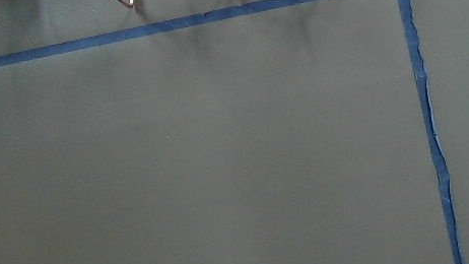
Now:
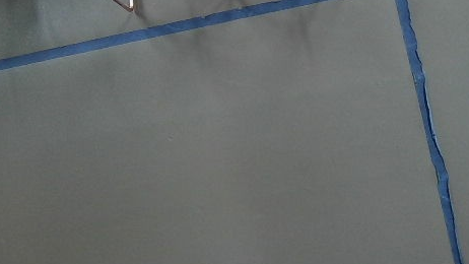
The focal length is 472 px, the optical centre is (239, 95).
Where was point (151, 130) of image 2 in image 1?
[149, 127]
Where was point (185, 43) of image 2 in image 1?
[184, 40]
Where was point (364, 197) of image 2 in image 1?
[363, 197]
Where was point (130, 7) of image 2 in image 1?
[130, 4]
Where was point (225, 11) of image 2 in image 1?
[225, 8]
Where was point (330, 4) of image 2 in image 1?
[330, 1]
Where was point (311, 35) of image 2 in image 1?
[310, 32]
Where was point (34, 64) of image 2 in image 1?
[35, 60]
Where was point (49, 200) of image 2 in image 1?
[47, 196]
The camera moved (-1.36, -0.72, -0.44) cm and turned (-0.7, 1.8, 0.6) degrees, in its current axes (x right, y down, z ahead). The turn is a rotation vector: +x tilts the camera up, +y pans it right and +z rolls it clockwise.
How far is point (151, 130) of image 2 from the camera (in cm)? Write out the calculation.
Same point in image 1: (149, 127)
Lens distortion: small
Without the rotation = (149, 127) rotated by (0.7, -1.8, -0.6) degrees = (134, 122)
Disparity in x = 134 − 151 = -17 px
Pixels from centre = 134 − 239 = -105 px
Depth = (focal length × move right − pixels from centre × move ahead) ÷ disparity = (472 × (-1.36) − (-105) × (-0.44)) ÷ (-17) = (-641.92 − 46.2) ÷ (-17) = -688.12 ÷ (-17) = 40.5 cm
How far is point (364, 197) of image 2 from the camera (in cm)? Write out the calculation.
Same point in image 1: (363, 197)
Lens distortion: small
Without the rotation = (363, 197) rotated by (0.7, -1.8, -0.6) degrees = (348, 189)
Disparity in x = 348 − 364 = -16 px
Pixels from centre = 348 − 239 = 109 px
Depth = (focal length × move right − pixels from centre × move ahead) ÷ disparity = (472 × (-1.36) − 109 × (-0.44)) ÷ (-16) = (-641.92 − (-47.96)) ÷ (-16) = -593.96 ÷ (-16) = 37.1 cm
